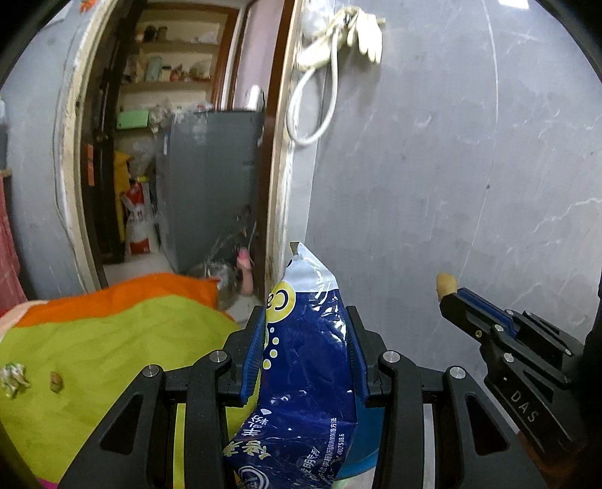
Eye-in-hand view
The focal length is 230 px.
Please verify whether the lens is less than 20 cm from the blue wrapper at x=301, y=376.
Yes

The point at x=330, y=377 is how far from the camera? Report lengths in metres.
0.085 m

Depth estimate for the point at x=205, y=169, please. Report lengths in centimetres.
93.0 cm

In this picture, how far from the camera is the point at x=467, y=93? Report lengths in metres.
0.334 m

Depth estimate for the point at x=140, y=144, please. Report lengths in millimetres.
1155 mm

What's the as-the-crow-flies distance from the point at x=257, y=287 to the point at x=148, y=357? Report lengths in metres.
0.904 m

